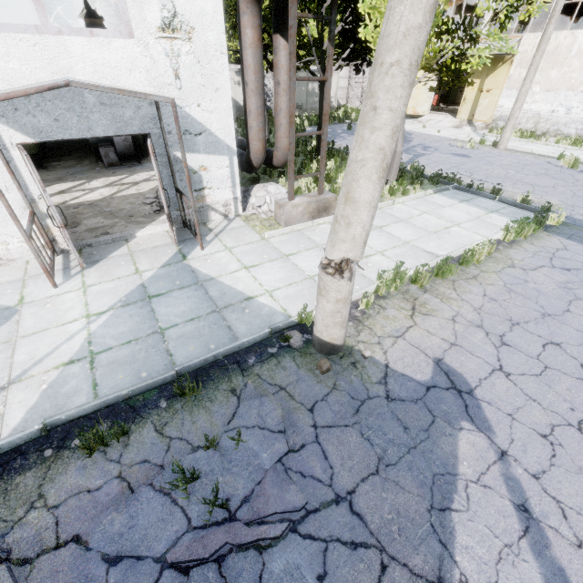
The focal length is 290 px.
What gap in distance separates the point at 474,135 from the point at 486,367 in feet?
71.3

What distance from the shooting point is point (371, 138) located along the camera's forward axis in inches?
111

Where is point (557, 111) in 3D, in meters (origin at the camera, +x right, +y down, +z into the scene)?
(16.85, -11.38, 18.44)

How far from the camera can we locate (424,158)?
47.6 ft

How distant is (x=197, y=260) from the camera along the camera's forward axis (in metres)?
6.55

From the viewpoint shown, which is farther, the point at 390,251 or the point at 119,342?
the point at 390,251

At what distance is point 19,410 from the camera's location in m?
3.67

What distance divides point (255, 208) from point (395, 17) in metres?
6.63

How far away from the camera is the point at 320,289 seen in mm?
3857

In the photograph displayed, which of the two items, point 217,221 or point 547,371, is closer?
point 547,371

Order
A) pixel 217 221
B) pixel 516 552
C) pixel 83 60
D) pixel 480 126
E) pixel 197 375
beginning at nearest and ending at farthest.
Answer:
pixel 516 552 < pixel 197 375 < pixel 83 60 < pixel 217 221 < pixel 480 126

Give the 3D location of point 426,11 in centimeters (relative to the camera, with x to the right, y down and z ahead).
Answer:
(108, -225, 234)

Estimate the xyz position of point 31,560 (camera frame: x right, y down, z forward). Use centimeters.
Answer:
(-228, 236, 255)

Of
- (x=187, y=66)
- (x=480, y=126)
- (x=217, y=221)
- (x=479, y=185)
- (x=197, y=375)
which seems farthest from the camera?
(x=480, y=126)

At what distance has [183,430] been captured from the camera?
3488mm

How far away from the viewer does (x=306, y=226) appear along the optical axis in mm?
7949

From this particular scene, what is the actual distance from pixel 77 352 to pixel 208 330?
1.93 meters

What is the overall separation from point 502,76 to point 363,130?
25978 millimetres

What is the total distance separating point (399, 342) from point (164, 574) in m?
3.90

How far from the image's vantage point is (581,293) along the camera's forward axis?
5.72 m

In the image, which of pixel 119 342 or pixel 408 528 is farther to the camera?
pixel 119 342

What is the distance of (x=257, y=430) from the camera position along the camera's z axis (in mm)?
3436

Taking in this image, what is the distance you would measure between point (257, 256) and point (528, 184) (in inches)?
450
